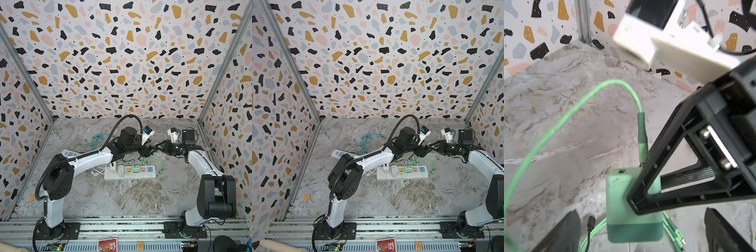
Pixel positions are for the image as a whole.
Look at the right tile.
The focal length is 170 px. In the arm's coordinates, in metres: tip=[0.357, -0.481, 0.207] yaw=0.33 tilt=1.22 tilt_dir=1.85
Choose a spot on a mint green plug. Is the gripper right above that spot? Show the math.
Mint green plug: pixel (629, 208)
Where the gripper would land: (636, 233)
Error right in the image ≈ -0.007 m
Error up in the image ≈ 0.012 m
Image right, in the arm's axes = (cos(yaw), sin(yaw)) = (cos(0.33), sin(0.33)) = (0.946, 0.324)
Image up, in the arm's axes = (-sin(yaw), cos(yaw)) = (-0.324, 0.946)
Move = error right * image right + error up * image up = -0.007 * (0.946, 0.324) + 0.012 * (-0.324, 0.946) = (-0.011, 0.009) m
Target = tip + move = (0.357, -0.481) + (-0.011, 0.009) = (0.346, -0.472) m
Length of the move = sqrt((-0.011)^2 + 0.009^2) = 0.014 m
Lined up (within 0.02 m)? 0.014 < 0.02, so yes
